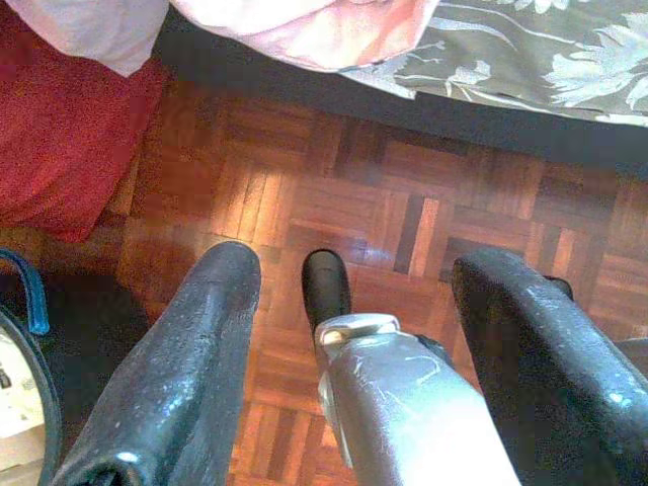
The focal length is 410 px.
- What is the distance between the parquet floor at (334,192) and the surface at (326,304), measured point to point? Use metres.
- 0.182m
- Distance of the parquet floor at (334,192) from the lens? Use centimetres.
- 65.6cm
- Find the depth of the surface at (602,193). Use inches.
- 25.4in
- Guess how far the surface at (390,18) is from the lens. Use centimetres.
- 25.5cm
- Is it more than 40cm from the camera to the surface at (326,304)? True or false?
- true
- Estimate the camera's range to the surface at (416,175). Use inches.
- 25.7in
